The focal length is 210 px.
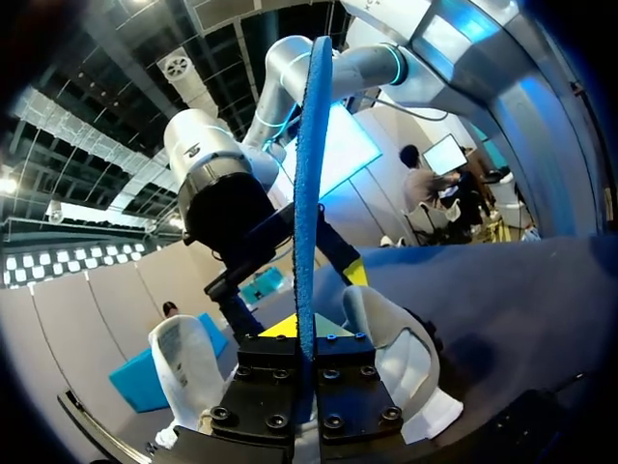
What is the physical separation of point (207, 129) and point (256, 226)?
6.30 inches

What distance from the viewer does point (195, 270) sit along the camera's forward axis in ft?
8.191

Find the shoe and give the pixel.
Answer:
(400, 358)

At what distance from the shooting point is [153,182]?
158.49 inches

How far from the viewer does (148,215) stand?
487.0cm

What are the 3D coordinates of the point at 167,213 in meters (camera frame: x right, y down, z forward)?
(-4.441, -0.756, 5.369)

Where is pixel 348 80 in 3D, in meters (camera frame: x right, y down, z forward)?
(0.081, -0.309, 0.312)

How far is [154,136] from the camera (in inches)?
122.73

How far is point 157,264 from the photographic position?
2.107 metres

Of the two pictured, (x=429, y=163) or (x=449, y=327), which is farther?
(x=429, y=163)

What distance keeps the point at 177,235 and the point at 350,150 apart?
6395 millimetres

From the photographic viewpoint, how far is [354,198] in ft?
6.608

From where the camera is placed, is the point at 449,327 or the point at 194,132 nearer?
the point at 449,327

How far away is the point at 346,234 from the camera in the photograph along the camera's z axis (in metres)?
2.149

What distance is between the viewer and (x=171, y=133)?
22.6 centimetres

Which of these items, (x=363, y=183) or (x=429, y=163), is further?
(x=429, y=163)

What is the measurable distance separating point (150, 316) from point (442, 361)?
2621 mm

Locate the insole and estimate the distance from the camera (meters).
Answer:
(312,192), 0.072 meters

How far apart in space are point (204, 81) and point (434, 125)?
4238 mm
